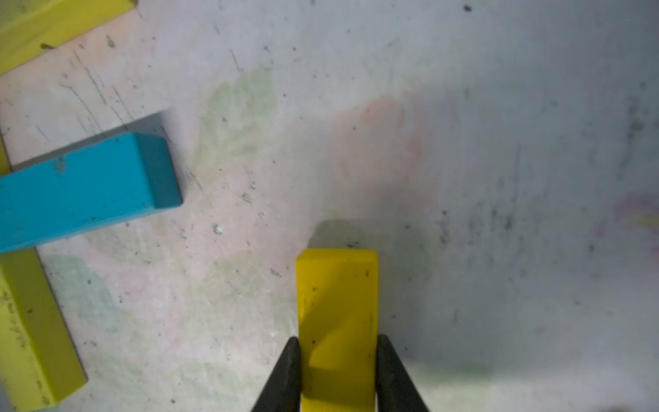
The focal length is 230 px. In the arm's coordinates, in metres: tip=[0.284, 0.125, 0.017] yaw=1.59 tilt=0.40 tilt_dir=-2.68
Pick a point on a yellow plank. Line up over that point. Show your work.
Yellow plank: pixel (336, 303)
Going straight down, the gripper lands at: (333, 345)
Error right in the image ≈ 0.003 m
Error up in the image ≈ 0.023 m
Image right, in the arm's axes = (cos(yaw), sin(yaw)) = (cos(1.59), sin(1.59)) = (-0.019, 1.000)
Image up, in the arm's axes = (-sin(yaw), cos(yaw)) = (-1.000, -0.019)
Move = error right × image right + error up × image up = 0.003 × (-0.019, 1.000) + 0.023 × (-1.000, -0.019) = (-0.023, 0.003) m
New position = tip + move = (0.284, 0.125) + (-0.023, 0.003) = (0.261, 0.128) m
Distance to move = √((-0.023)² + 0.003²) = 0.023 m
Lined up already (within 0.02 m)? 0.023 ≥ 0.02, so no
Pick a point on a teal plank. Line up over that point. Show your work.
Teal plank: pixel (82, 189)
Going straight down, the gripper lands at: (333, 345)
Error right in the image ≈ -0.104 m
Error up in the image ≈ 0.060 m
Image right, in the arm's axes = (cos(yaw), sin(yaw)) = (cos(1.59), sin(1.59)) = (-0.019, 1.000)
Image up, in the arm's axes = (-sin(yaw), cos(yaw)) = (-1.000, -0.019)
Move = error right × image right + error up × image up = -0.104 × (-0.019, 1.000) + 0.060 × (-1.000, -0.019) = (-0.058, -0.105) m
New position = tip + move = (0.284, 0.125) + (-0.058, -0.105) = (0.226, 0.020) m
Distance to move = √((-0.058)² + (-0.105)²) = 0.120 m
Lined up already (within 0.02 m)? 0.120 ≥ 0.02, so no
